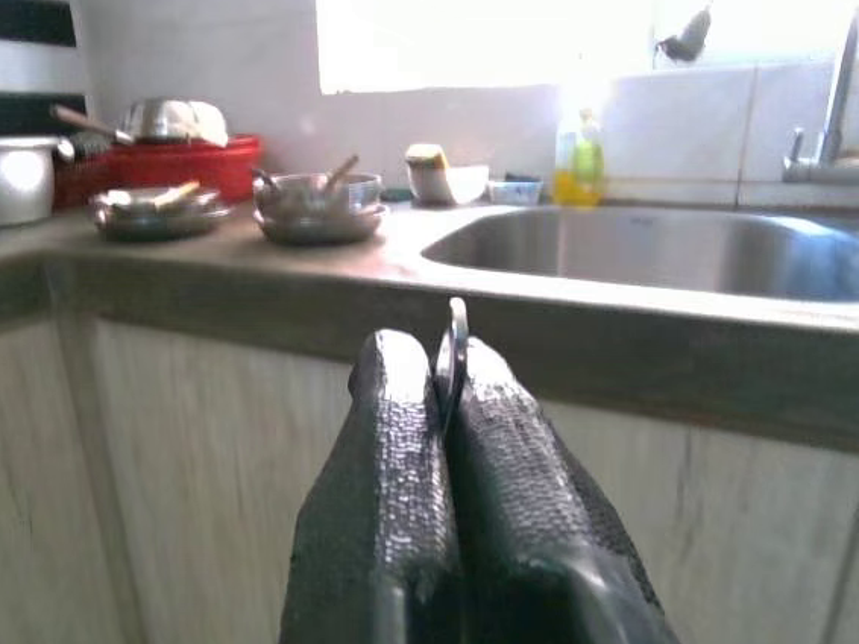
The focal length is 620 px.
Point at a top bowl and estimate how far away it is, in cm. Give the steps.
Location: (301, 199)
Edges: (255, 198), (380, 193)
Size in the image = √((380 − 255)² + (198 − 193)²) = 125 px
Real size ≈ 13.9 cm
Distance = focal length × real size ÷ size in the image = 620 × 13.9 ÷ 125 = 68.9 cm
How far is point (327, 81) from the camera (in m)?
1.133
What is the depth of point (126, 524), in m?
0.882
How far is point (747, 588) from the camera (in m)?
0.477
